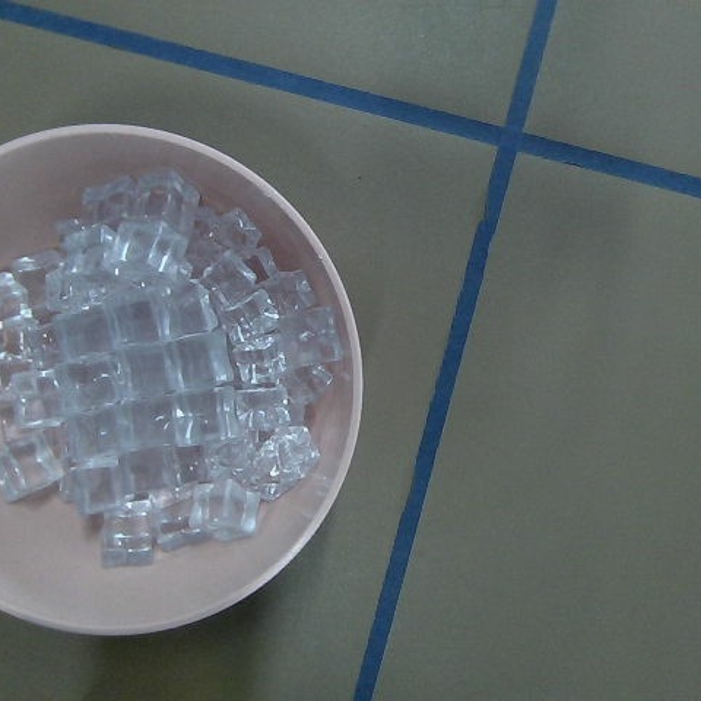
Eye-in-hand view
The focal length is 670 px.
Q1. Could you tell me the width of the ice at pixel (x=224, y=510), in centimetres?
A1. Close to 3.0 centimetres.

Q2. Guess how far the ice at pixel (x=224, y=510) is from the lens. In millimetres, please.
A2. About 311 millimetres.

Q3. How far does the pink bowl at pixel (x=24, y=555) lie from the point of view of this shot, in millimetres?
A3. Its depth is about 300 millimetres.

